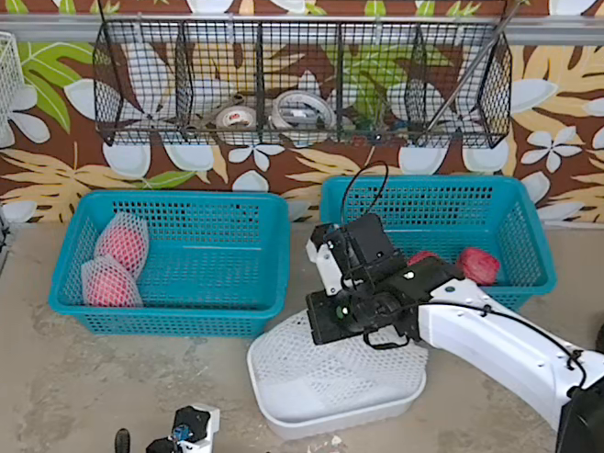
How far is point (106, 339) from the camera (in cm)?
107.4
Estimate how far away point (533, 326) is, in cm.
60.1
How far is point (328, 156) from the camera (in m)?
1.146
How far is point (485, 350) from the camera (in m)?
0.607
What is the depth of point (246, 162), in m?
1.165
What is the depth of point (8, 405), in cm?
100.1
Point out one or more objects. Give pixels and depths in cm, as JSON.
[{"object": "tape roll in wire basket", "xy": [230, 118], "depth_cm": 98.0}, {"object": "silver object in wire basket", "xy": [303, 111], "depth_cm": 98.7}]
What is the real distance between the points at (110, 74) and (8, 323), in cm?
43.4
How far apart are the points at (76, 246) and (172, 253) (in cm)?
17.4
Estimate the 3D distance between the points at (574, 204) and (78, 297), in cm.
89.2
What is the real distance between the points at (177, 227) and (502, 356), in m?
0.713
